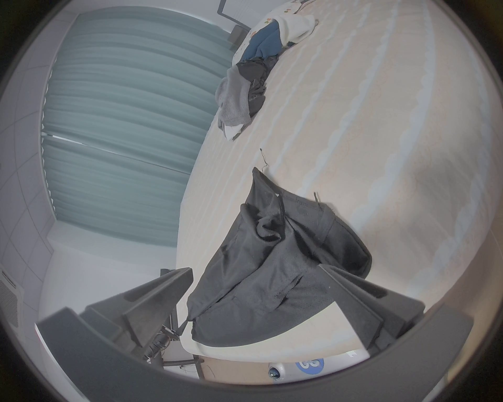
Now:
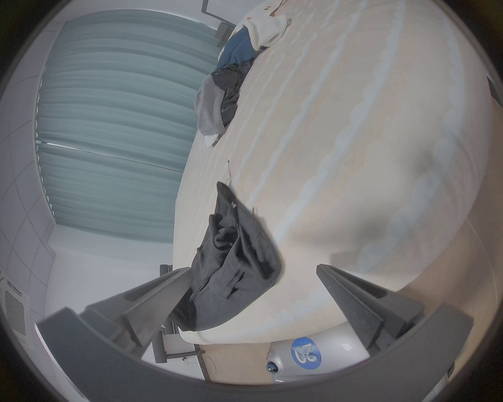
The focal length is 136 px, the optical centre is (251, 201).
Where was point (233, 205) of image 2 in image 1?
[276, 194]
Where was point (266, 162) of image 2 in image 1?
[324, 142]
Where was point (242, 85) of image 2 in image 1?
[268, 78]
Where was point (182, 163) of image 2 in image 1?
[189, 164]
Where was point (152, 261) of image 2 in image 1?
[152, 265]
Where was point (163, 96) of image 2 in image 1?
[173, 96]
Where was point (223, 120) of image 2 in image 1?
[250, 110]
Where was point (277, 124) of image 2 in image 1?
[331, 105]
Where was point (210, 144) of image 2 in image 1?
[231, 136]
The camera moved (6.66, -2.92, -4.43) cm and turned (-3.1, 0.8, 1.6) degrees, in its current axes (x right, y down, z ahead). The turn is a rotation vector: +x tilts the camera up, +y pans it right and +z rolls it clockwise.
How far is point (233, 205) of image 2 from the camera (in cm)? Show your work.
Match in image 1: (276, 194)
Lens distortion: small
Without the rotation = (276, 194) rotated by (3.1, -0.8, -1.6) degrees = (274, 186)
Shift in x = 274 - 233 = 41 px
Pixels from centre = 274 - 251 = 23 px
Depth = (focal length * move right - pixels from centre * move ahead) / shift = (136 * 6.66 - 23 * (-4.43)) / 41 = (905.76 - (-101.89)) / 41 = 1007.65 / 41 = 24.6 cm
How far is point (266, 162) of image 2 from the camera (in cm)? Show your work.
Match in image 1: (324, 142)
Lens distortion: too large to triangulate
Depth ≈ 19.3 cm
